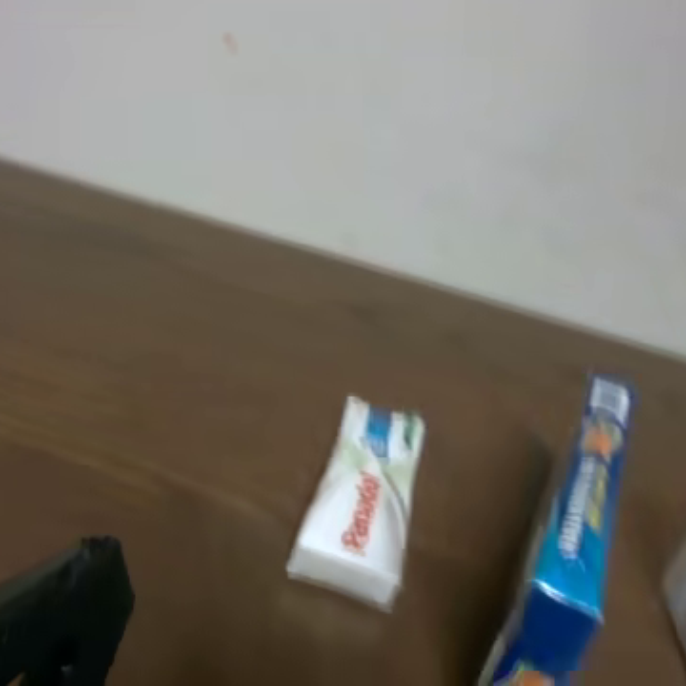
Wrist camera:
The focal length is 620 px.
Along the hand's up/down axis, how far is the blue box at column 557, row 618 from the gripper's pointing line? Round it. Move 10 centimetres down.
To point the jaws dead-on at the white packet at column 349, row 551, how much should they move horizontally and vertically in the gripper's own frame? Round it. It's 3 centimetres left and 14 centimetres down.
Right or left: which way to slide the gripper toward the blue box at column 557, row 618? Right, that's it.
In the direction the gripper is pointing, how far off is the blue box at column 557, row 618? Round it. Around 7 centimetres forward.
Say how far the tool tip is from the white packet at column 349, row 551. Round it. Roughly 20 centimetres.
